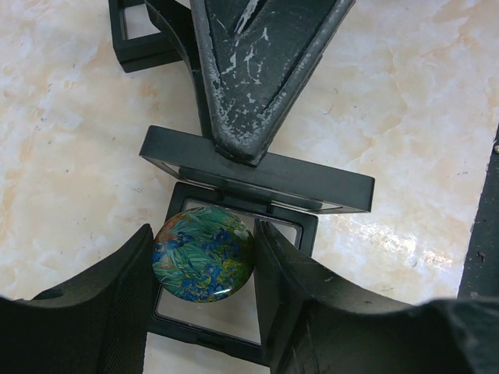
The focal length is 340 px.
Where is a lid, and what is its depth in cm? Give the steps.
Pixel: (296, 185)
Edges: (142, 148), (371, 202)
Size in the image = sqrt((371 - 142)^2 + (202 - 148)^2) = 235 px
Actual size ≈ 6.7 cm
Depth = focal length * actual size / size in the image = 340 * 6.7 / 235 = 9.7 cm
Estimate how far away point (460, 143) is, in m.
0.19
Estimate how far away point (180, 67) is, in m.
0.23
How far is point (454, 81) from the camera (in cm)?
20.9
